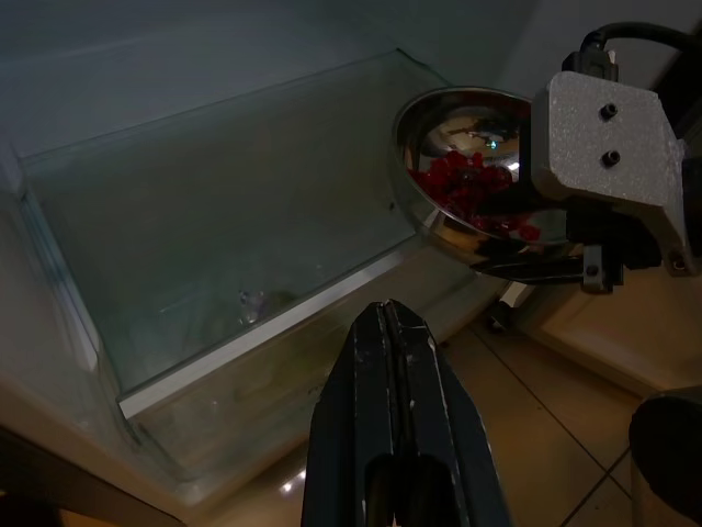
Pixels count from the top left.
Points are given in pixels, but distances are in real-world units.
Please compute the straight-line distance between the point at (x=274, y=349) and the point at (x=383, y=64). Best guess: 41.1 cm.
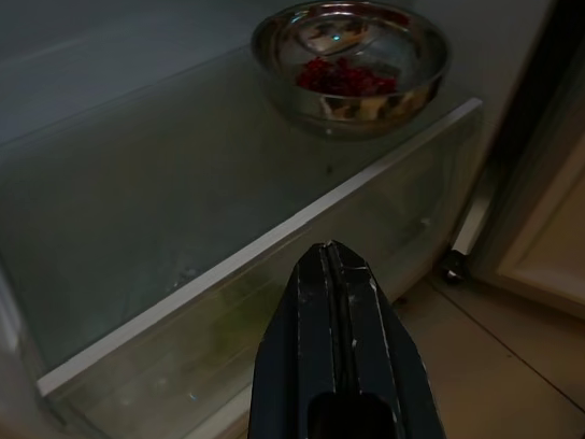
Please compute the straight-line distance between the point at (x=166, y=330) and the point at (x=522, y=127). Best guess: 40.5 cm.
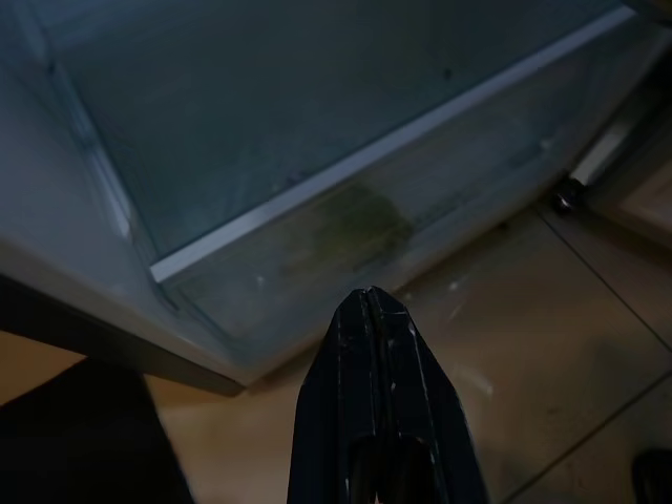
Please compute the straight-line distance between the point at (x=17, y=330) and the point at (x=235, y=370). Best guess: 26.3 cm.
